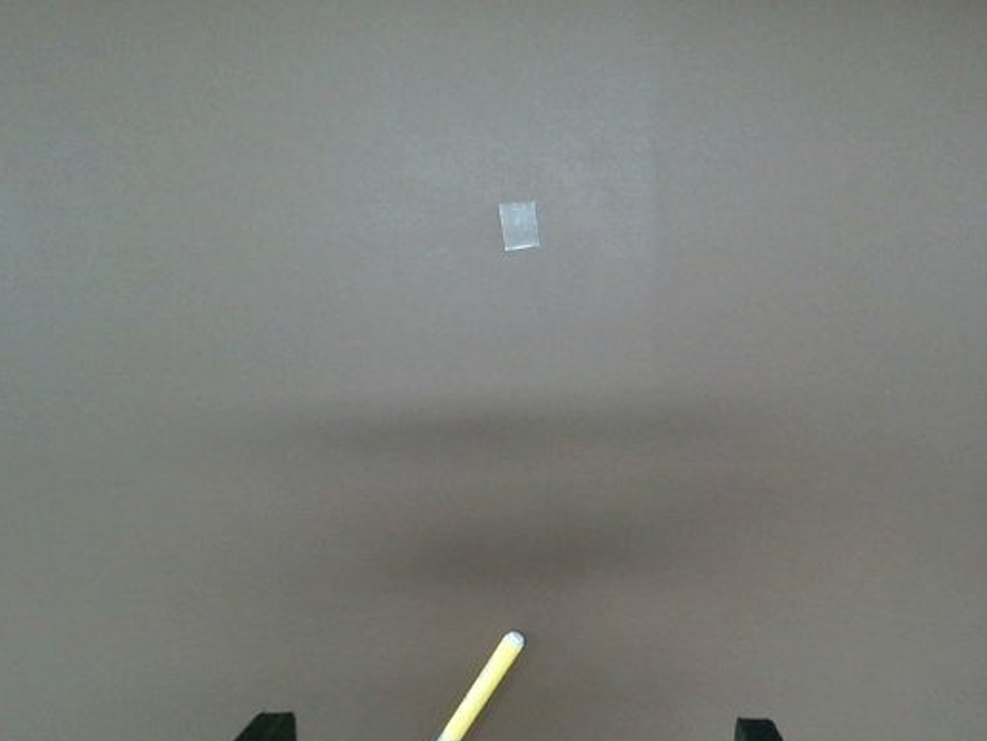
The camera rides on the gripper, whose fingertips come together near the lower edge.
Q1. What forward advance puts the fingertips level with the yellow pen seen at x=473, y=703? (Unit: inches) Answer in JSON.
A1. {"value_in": 15.4}

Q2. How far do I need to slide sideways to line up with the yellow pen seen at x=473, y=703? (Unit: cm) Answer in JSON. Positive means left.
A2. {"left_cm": 6.0}

